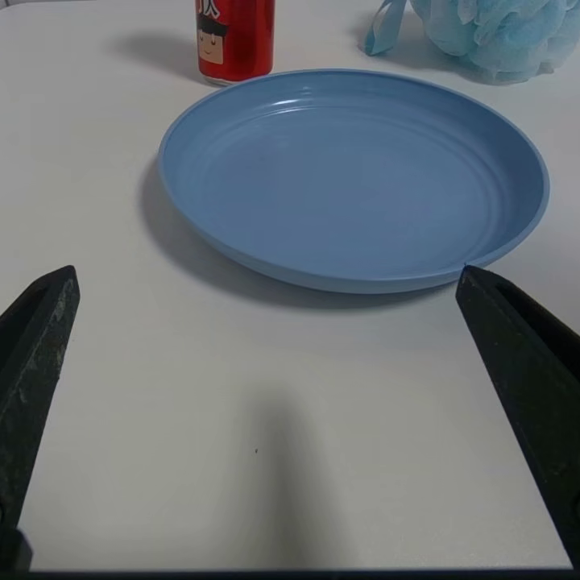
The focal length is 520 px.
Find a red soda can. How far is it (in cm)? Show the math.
Location: (234, 39)
Endpoints: (196, 42), (273, 42)
Size in the image = 273 - 196 = 77 px
Physical size ≈ 5.5 cm
Distance from the camera = focal length · physical size / size in the image = 520 · 5.5 / 77 = 37.1 cm
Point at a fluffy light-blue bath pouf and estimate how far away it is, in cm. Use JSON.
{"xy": [503, 35], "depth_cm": 35.8}
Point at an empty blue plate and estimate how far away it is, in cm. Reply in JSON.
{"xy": [355, 178], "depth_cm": 29.4}
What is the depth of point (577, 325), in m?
0.22
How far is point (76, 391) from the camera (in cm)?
20.7
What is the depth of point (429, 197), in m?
0.28
